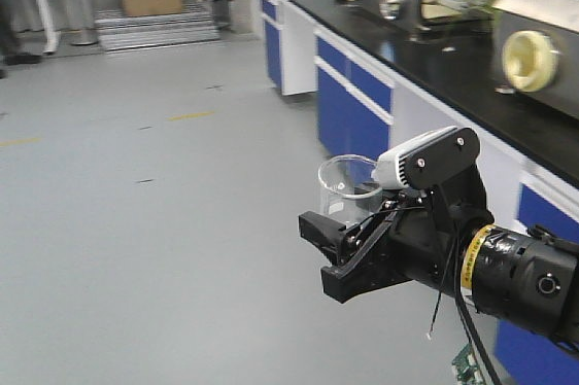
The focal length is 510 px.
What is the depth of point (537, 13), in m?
1.235
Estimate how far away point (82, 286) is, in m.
1.861
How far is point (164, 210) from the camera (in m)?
2.311
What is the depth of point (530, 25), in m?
1.253
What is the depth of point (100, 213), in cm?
231.5
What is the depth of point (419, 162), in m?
0.320
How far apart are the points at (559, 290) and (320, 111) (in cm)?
213.4
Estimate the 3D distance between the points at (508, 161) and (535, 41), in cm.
31.5
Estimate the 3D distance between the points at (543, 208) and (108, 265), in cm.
161.5
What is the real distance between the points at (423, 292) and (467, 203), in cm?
155.2
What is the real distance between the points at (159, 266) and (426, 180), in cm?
184.4
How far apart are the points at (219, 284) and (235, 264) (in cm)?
11.7
